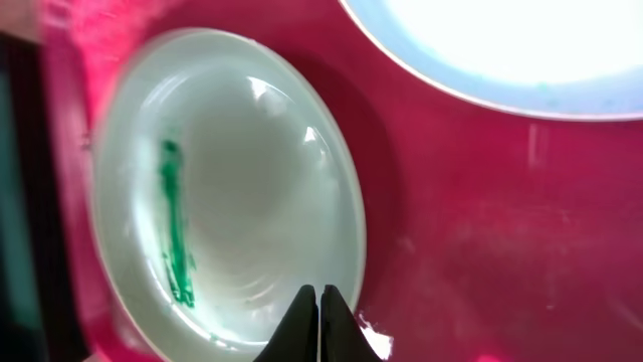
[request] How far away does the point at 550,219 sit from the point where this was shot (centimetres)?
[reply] 11.4 cm from the camera.
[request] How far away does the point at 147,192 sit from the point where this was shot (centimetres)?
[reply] 20.6 cm from the camera.
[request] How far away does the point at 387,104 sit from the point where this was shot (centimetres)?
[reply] 13.7 cm from the camera.
